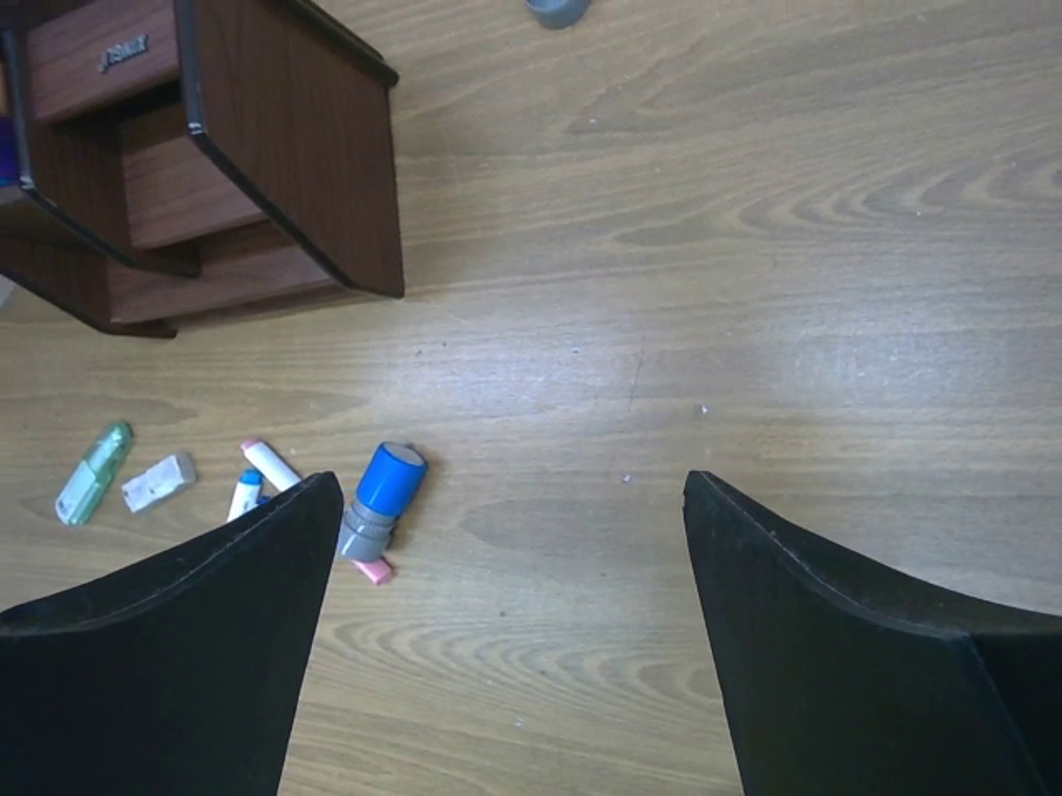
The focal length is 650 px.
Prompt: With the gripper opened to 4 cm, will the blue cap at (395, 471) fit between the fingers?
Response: Yep

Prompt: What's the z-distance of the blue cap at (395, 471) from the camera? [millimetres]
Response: 335 mm

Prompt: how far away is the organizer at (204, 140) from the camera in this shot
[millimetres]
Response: 246 mm

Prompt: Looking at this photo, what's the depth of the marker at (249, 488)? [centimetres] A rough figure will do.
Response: 39 cm

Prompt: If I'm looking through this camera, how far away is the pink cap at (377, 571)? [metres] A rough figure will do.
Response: 0.36 m

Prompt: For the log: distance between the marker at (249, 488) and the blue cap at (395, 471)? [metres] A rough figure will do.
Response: 0.12 m

